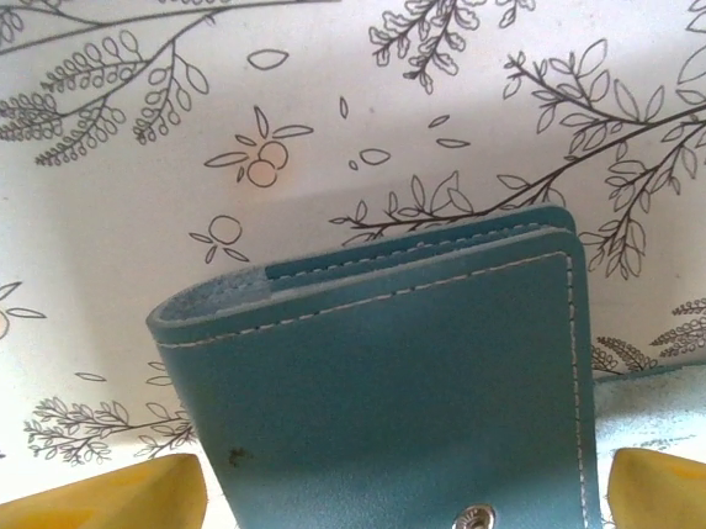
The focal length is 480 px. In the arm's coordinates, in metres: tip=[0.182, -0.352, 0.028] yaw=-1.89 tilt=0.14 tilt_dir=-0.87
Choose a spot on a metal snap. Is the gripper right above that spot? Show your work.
Metal snap: pixel (473, 524)
Spot straight below the gripper: (406, 472)
Offset right in the picture ≈ 0.012 m
Offset up in the picture ≈ -0.007 m
Picture right, in the arm's axes = (cos(yaw), sin(yaw)) = (cos(-1.89), sin(-1.89)) = (-0.314, -0.949)
Picture up, in the arm's axes = (-sin(yaw), cos(yaw)) = (0.949, -0.314)
Move = offset right * picture right + offset up * picture up = 0.012 * (-0.314, -0.949) + (-0.007) * (0.949, -0.314) = (-0.010, -0.009) m
New position = tip + move = (0.182, -0.352) + (-0.010, -0.009) = (0.172, -0.361) m
Length of the move = sqrt((-0.010)^2 + (-0.009)^2) = 0.013 m
Lined up (within 0.02 m)? 0.013 < 0.02, so yes
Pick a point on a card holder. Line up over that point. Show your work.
Card holder: pixel (386, 395)
Spot straight below the gripper: (406, 472)
Offset right in the picture ≈ -0.003 m
Offset up in the picture ≈ 0.023 m
Picture right, in the arm's axes = (cos(yaw), sin(yaw)) = (cos(-1.89), sin(-1.89)) = (-0.314, -0.949)
Picture up, in the arm's axes = (-sin(yaw), cos(yaw)) = (0.949, -0.314)
Move = offset right * picture right + offset up * picture up = -0.003 * (-0.314, -0.949) + 0.023 * (0.949, -0.314) = (0.023, -0.004) m
New position = tip + move = (0.182, -0.352) + (0.023, -0.004) = (0.205, -0.356) m
Length of the move = sqrt(0.023^2 + (-0.004)^2) = 0.023 m
Lined up before the move (within 0.02 m)? 0.023 >= 0.02, so no
